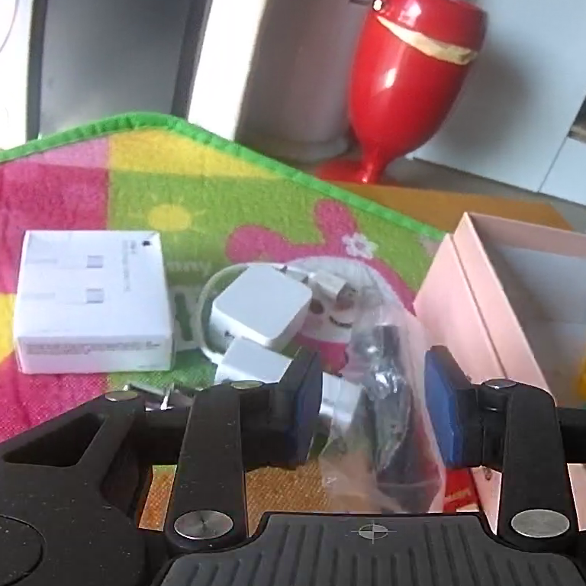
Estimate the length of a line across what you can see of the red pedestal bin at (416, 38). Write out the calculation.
Real span: about 23.3 cm
Edges: (359, 37), (468, 69)
Span in pixels = sqrt((468 - 359)^2 + (69 - 37)^2) = 114 px
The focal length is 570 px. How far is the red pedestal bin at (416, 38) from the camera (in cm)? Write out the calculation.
Distance = focal length * real span / span in pixels = 570 * 23.3 / 114 = 116.5 cm
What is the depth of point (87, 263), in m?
0.231
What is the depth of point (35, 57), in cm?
102.2
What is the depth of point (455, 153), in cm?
172.4
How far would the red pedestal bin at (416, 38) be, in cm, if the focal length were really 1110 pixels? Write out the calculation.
Distance = focal length * real span / span in pixels = 1110 * 23.3 / 114 = 226.9 cm
